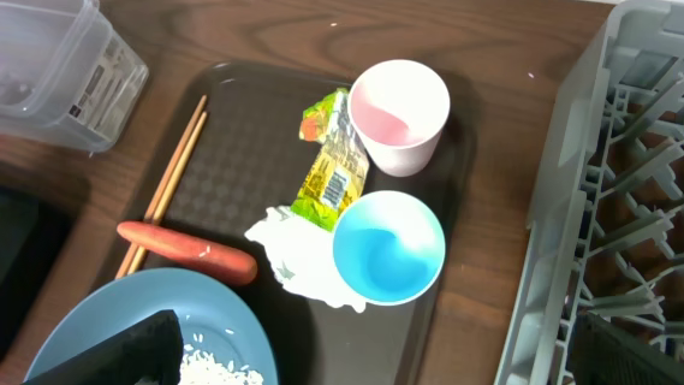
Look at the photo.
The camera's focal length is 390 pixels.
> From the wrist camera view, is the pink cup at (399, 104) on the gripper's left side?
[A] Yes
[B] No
[B] No
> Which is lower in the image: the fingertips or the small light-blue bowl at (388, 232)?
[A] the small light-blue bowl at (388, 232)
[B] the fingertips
[B] the fingertips
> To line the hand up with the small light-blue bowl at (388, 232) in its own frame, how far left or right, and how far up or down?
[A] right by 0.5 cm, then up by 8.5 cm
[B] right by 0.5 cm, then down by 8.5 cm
[B] right by 0.5 cm, then down by 8.5 cm
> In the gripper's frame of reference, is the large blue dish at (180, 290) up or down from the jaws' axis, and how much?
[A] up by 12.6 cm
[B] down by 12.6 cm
[B] down by 12.6 cm
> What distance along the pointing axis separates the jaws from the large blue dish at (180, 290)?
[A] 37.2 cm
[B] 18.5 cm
[B] 18.5 cm
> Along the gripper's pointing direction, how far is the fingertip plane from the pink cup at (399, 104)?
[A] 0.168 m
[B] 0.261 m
[B] 0.261 m
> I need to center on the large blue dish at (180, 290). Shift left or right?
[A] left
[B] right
[A] left
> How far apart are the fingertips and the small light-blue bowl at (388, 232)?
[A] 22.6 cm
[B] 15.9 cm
[A] 22.6 cm
